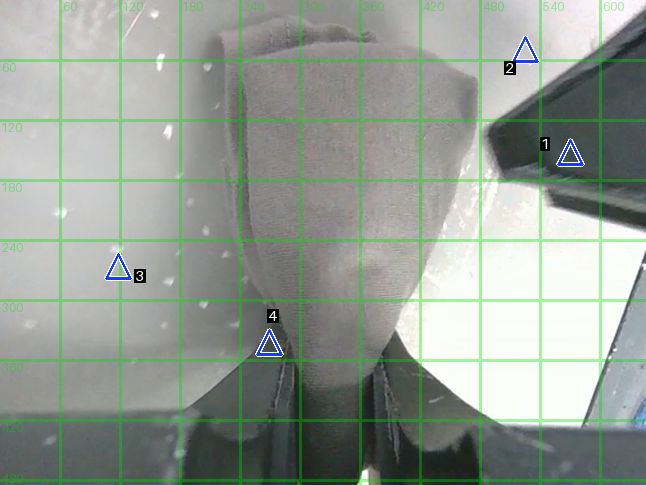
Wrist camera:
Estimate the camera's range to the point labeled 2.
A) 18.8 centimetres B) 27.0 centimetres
A
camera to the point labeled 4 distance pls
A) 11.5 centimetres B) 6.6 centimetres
A
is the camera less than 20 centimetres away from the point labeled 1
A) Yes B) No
A
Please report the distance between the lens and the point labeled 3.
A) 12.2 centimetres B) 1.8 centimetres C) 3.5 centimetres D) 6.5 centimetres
A
